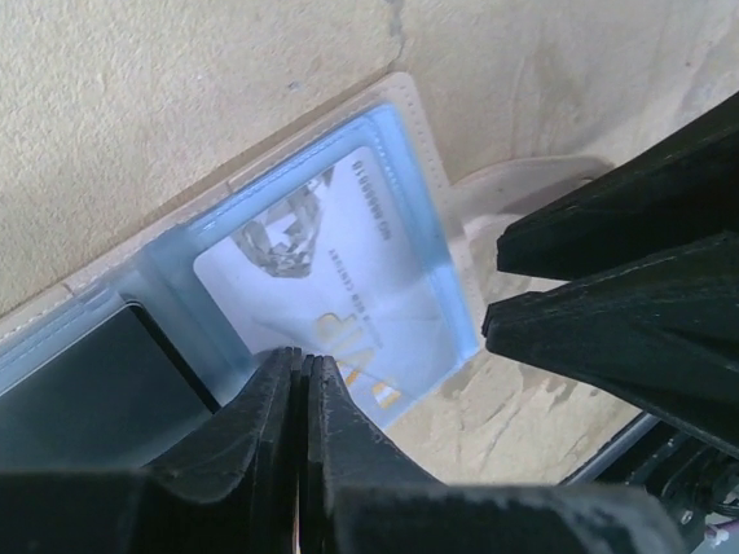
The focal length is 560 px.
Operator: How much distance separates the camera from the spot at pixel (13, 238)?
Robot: ~4.5 in
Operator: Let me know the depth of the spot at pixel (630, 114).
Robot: ~8.4 in
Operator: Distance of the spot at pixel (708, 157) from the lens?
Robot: ~5.2 in
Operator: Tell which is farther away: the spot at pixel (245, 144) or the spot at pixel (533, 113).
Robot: the spot at pixel (533, 113)
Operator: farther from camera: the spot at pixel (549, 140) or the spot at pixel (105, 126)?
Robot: the spot at pixel (549, 140)
